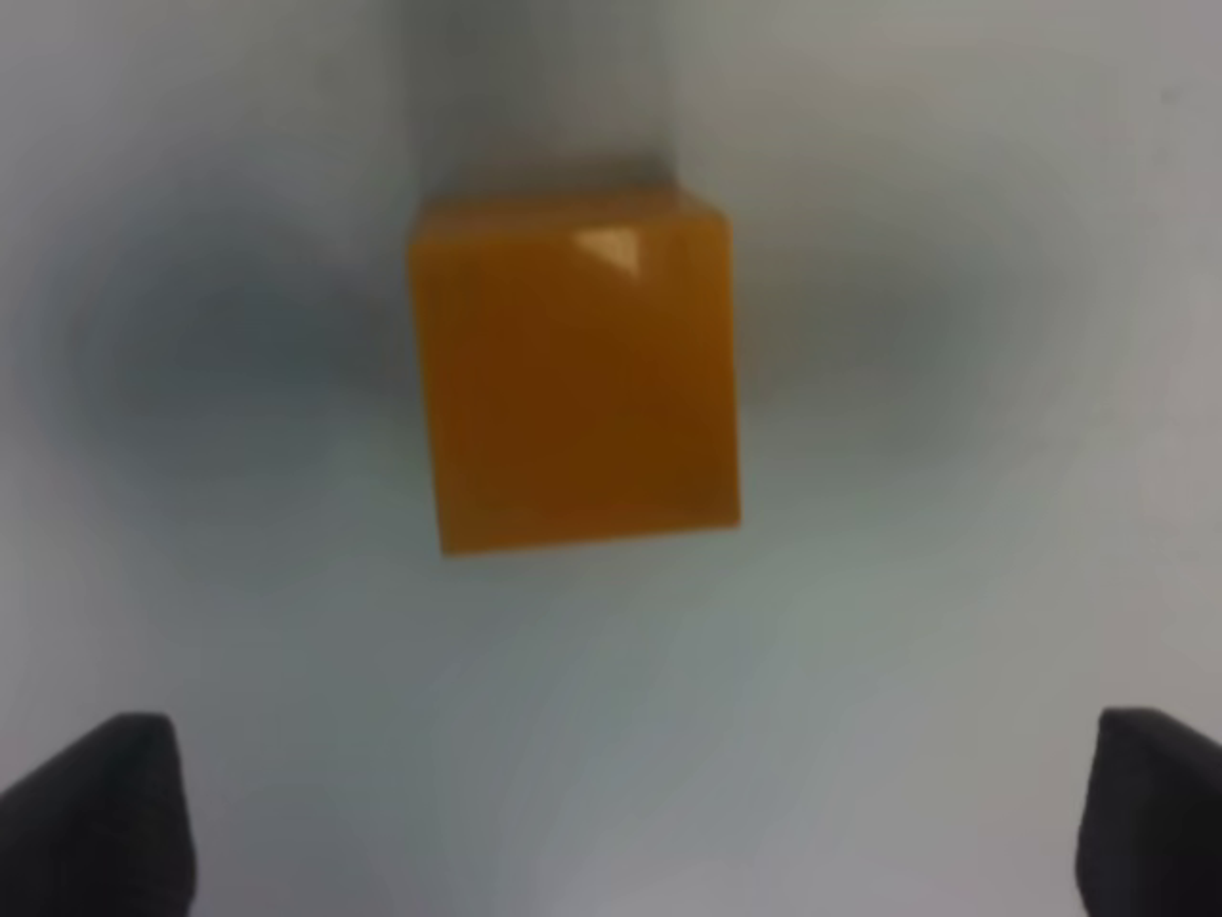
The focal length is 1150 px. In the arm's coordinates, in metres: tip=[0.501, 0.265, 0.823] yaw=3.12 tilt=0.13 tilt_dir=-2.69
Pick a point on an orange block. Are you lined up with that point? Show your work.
Orange block: at (575, 333)
Where the gripper would land: (586, 493)
Error right in the picture ≈ -0.004 m
Error up in the picture ≈ 0.037 m
Picture right, in the arm's axes = (cos(yaw), sin(yaw)) = (cos(3.12), sin(3.12)) = (-1.000, 0.022)
Picture up, in the arm's axes = (-sin(yaw), cos(yaw)) = (-0.022, -1.000)
Move = error right · picture right + error up · picture up = -0.004 · (-1.000, 0.022) + 0.037 · (-0.022, -1.000) = (0.003, -0.037) m
Target = tip + move = (0.501, 0.265) + (0.003, -0.037) = (0.504, 0.228) m
Distance to move = √(0.003² + (-0.037)²) = 0.037 m
Lined up (within 0.02 m)? 0.037 ≥ 0.02, so no
